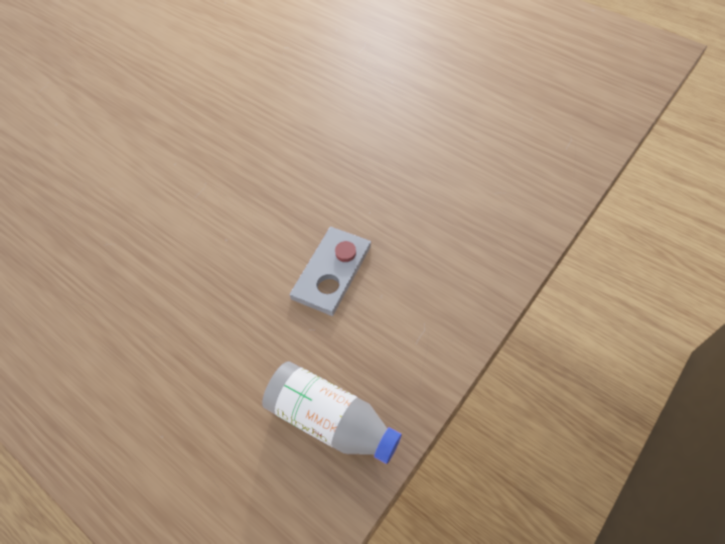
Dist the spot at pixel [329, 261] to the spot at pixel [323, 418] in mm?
~198 mm

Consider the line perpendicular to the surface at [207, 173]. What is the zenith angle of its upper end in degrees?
~0 deg

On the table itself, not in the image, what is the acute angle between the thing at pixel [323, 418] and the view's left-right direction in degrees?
~29 deg

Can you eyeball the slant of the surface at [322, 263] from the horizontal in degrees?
~0 deg

